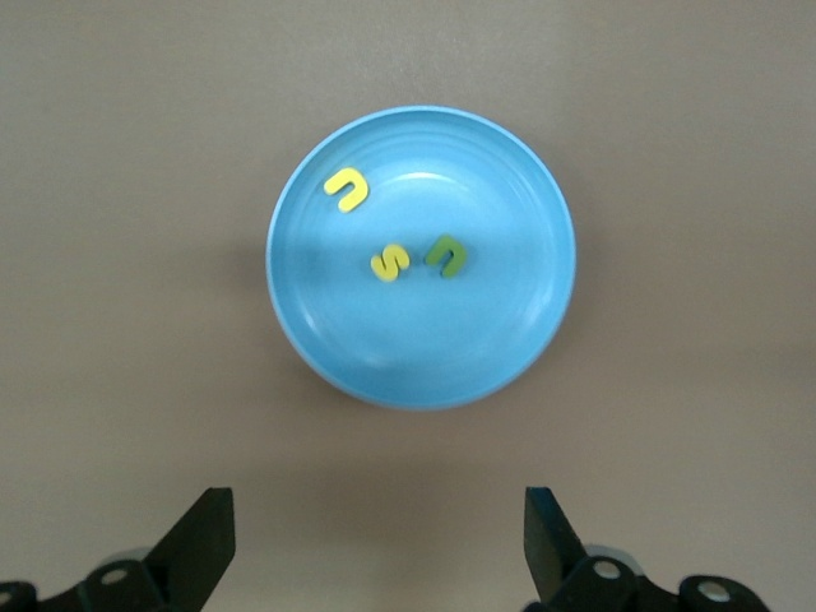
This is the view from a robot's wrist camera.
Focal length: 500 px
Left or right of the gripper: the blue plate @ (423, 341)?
In the photo, the blue plate @ (423, 341) is found to the right of the gripper.
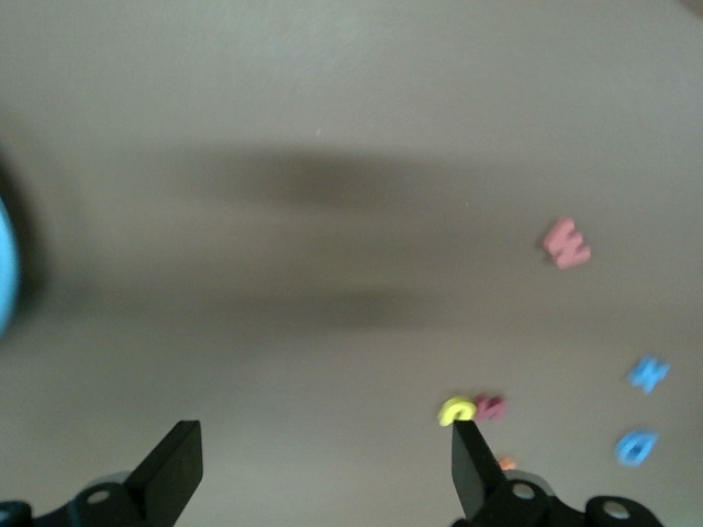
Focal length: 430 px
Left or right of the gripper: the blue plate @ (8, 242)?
In the photo, the blue plate @ (8, 242) is found to the left of the gripper.
